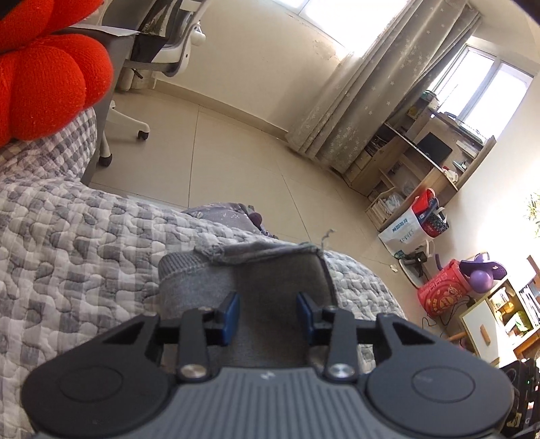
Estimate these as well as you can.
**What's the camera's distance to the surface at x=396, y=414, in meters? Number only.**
0.041

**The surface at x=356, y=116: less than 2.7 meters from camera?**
Yes.

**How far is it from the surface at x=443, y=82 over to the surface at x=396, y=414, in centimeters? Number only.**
296.3

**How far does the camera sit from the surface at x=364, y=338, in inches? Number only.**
3.6

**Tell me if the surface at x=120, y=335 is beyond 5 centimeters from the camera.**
Yes.

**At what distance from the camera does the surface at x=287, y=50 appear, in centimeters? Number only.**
159.9

